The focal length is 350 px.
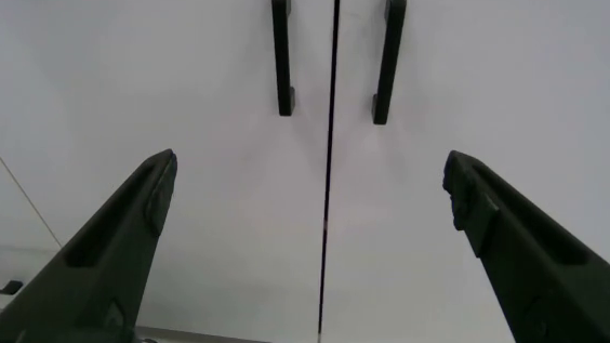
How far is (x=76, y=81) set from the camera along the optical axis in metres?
0.33

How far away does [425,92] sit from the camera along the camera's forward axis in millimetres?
289

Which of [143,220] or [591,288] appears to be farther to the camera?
[143,220]

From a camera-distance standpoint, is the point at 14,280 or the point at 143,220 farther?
the point at 14,280

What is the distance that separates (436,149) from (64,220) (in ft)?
1.55

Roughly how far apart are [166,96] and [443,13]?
242mm

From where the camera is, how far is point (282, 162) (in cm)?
35.4

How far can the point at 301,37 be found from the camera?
0.28 meters

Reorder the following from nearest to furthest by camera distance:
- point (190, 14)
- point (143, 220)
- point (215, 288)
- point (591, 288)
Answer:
point (591, 288), point (143, 220), point (190, 14), point (215, 288)

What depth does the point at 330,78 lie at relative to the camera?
0.959 feet

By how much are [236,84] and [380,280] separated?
300 mm

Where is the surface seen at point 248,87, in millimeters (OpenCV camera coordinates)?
(-50, -74, 309)

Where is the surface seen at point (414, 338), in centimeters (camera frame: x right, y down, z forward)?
(16.0, 24.5, 52.7)

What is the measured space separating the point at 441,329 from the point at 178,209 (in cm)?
39.2

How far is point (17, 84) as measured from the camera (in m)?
0.33

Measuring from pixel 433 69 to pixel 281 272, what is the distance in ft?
1.03

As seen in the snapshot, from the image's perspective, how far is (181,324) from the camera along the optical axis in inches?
23.78

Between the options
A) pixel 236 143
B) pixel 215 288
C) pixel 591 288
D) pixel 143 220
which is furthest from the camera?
pixel 215 288

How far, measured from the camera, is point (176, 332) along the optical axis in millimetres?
629

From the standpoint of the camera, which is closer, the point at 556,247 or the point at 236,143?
the point at 556,247

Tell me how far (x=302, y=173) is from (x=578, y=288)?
0.968 ft

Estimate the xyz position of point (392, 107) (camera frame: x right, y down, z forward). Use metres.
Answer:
(0.073, -0.054, 0.301)

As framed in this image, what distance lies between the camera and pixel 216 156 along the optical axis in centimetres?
36.1
